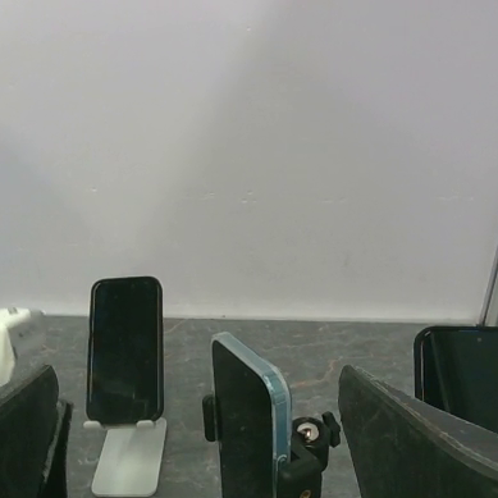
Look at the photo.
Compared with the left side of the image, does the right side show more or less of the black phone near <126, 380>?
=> less
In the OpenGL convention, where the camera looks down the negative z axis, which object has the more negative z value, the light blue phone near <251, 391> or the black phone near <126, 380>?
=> the black phone
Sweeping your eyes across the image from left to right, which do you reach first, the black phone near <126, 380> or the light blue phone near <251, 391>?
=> the black phone
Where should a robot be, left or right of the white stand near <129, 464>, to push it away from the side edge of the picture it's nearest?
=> left
